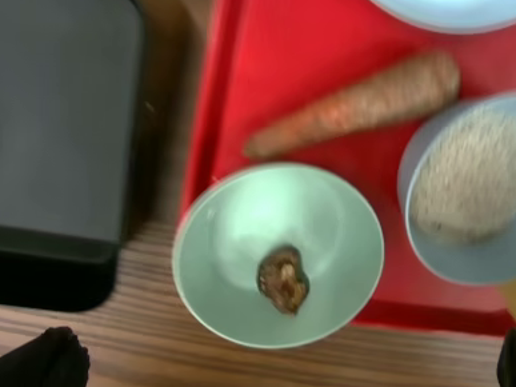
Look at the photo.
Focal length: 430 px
Gripper needs to go left or right to reach the carrot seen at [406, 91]?
(A) right (B) left
A
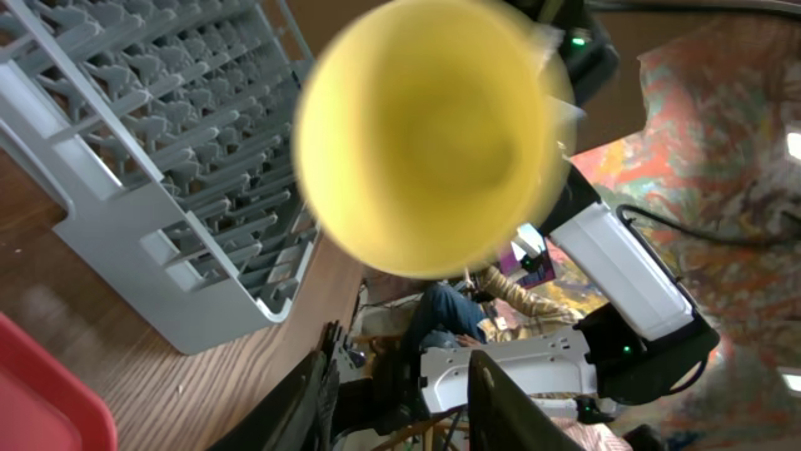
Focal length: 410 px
Gripper needs to go left or right to reach the red plastic tray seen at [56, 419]?
(A) right (B) left
B
